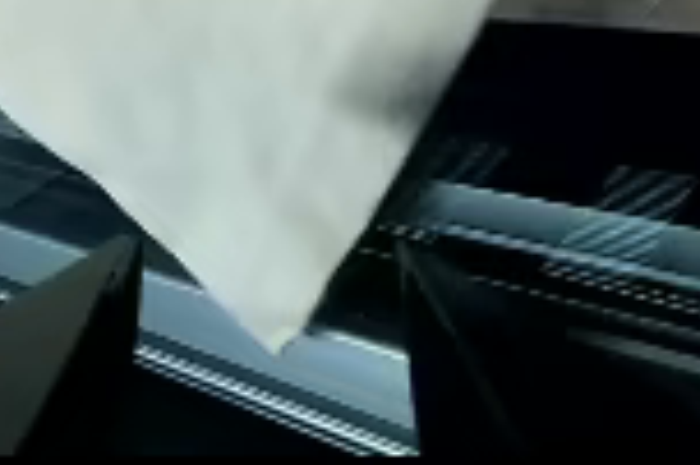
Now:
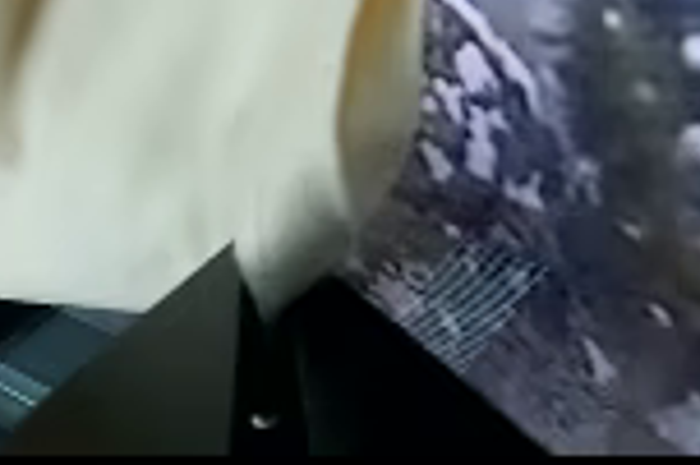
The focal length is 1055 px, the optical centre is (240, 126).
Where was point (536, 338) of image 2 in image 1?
moved
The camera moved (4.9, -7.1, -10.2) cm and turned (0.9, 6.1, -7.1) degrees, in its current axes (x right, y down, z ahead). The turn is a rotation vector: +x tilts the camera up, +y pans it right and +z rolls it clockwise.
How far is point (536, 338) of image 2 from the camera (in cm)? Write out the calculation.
Match in image 1: it moved, so can't triangulate
Depth by eye ≈ 16.7 cm
